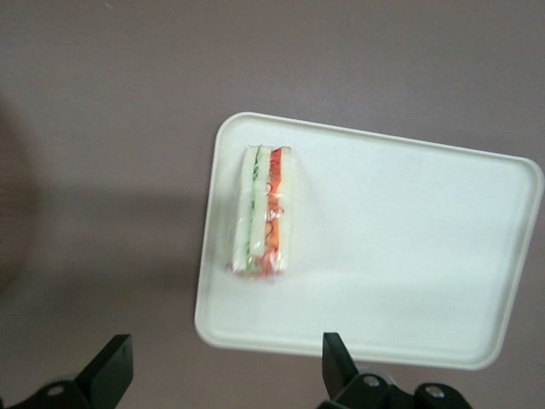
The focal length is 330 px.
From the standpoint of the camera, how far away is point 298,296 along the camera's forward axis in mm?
396

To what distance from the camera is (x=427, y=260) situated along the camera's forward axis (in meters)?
0.403

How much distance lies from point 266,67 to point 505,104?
281 mm

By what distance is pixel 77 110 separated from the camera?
0.351 m

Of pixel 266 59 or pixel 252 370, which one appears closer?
pixel 266 59

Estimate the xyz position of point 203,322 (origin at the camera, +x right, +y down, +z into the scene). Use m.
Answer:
(-0.085, 0.135, 0.391)

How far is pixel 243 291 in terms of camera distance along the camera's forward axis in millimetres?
390

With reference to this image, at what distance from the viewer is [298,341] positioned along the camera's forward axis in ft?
1.326

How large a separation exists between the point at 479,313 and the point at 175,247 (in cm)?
38.6

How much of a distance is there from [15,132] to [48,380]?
0.286 m

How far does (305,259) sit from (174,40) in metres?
0.281

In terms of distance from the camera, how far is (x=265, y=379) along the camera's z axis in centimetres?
40.9

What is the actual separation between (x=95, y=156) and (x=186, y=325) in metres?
0.219

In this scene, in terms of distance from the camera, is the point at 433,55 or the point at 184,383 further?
the point at 184,383

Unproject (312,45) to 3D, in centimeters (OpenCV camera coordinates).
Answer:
(4.1, -17.8, 35.9)

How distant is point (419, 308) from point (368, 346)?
0.079m

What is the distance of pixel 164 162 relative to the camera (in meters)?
0.365

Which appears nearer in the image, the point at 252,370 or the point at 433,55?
the point at 433,55

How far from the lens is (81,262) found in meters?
0.373

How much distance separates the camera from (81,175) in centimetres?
36.0

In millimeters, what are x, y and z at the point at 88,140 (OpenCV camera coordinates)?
(-202, -74, 356)
